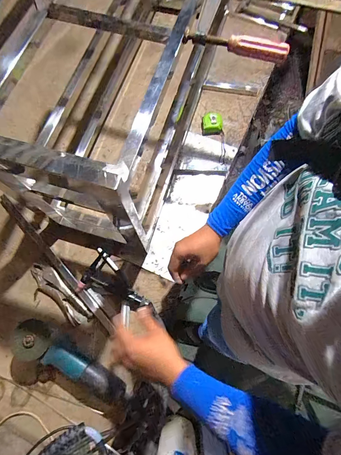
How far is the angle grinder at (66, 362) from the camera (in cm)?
59.4
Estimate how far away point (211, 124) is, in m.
0.81
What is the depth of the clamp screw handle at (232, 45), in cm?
46.7
